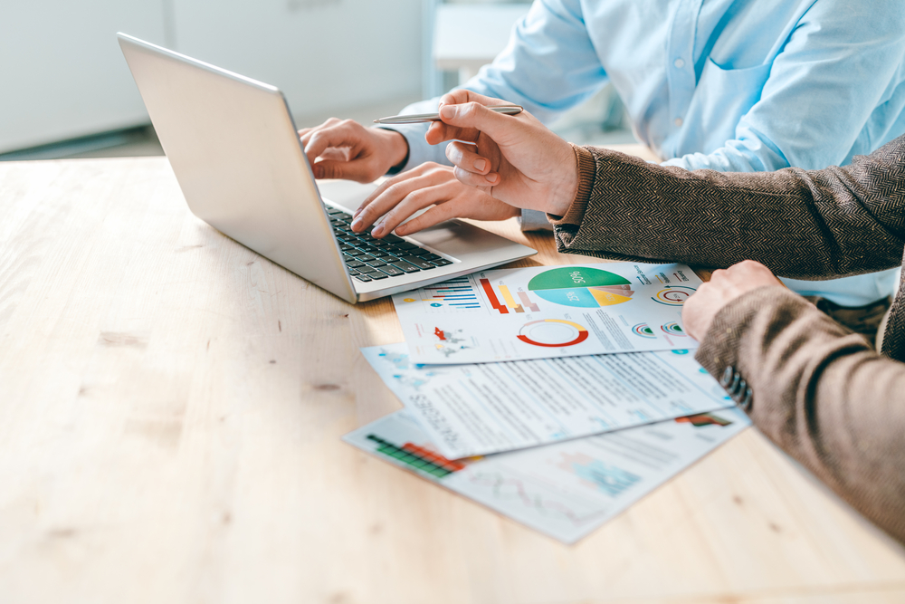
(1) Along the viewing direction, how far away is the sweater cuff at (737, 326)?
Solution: 0.690 m.
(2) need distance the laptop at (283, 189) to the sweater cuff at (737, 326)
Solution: 0.371 m.
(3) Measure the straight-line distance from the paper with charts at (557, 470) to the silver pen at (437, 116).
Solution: 0.362 m.
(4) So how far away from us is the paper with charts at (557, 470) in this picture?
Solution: 0.602 m.
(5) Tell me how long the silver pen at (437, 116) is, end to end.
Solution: 0.135 m.
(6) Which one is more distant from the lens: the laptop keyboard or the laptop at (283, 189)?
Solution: The laptop keyboard.
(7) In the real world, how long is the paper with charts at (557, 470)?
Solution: 0.266 m.
